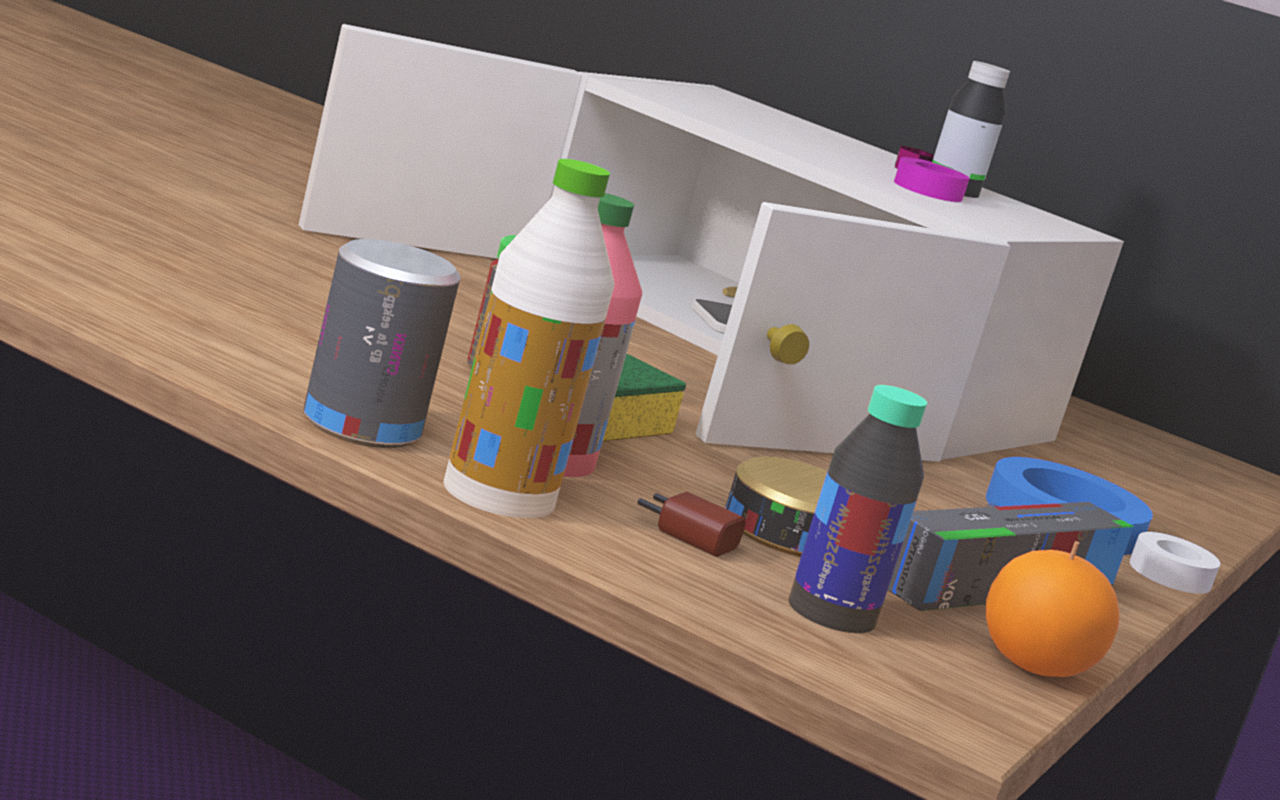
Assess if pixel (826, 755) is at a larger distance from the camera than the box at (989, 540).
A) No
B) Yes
B
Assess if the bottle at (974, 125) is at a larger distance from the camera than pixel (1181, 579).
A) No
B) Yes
B
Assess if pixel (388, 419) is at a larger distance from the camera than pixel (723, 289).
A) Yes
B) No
B
